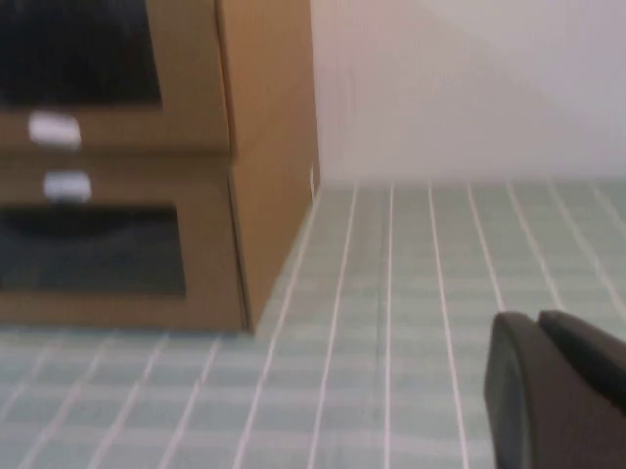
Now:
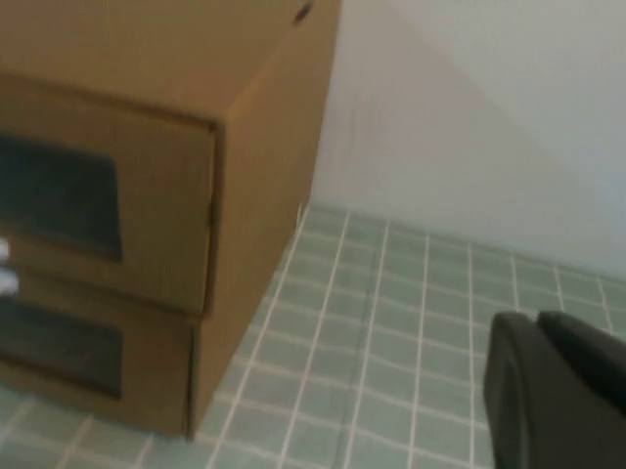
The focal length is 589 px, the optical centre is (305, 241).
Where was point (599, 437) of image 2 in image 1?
on the gripper
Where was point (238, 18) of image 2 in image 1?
out of view
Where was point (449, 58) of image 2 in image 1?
[393, 27]
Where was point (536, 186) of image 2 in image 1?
[499, 115]
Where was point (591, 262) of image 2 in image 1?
[572, 173]
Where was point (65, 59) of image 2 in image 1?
out of view
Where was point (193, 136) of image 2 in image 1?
out of view
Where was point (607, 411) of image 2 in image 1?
on the gripper
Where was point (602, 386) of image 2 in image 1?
on the gripper
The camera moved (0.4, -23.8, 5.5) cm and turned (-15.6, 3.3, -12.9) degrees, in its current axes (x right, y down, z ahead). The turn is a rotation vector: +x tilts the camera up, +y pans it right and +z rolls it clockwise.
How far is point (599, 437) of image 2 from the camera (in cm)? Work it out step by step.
Match in image 1: it moves with the camera, so can't triangulate
Estimated depth ≈ 7.1 cm
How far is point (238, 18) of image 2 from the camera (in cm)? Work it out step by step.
Match in image 1: out of view, so can't triangulate
Estimated depth ≈ 39.7 cm
